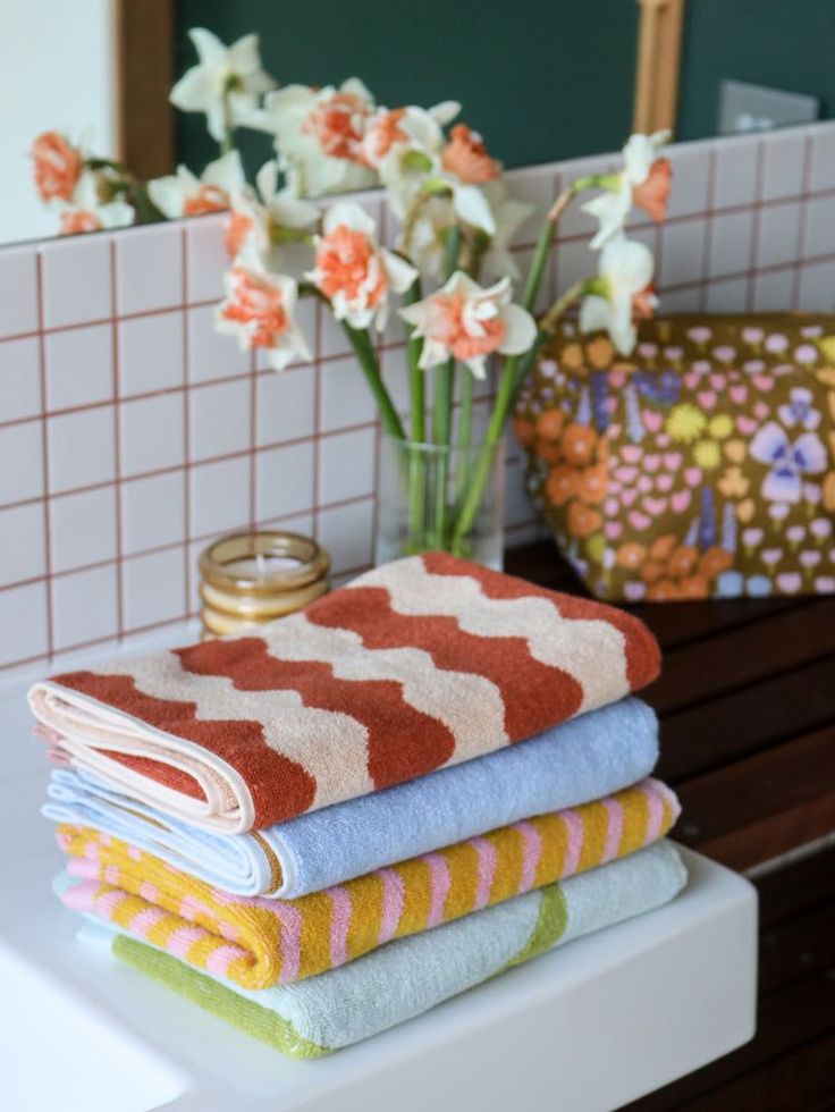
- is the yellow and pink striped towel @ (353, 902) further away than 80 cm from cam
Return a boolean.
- True
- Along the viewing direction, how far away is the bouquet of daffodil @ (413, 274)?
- 193 cm.
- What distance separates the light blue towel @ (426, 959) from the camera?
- 157 cm.
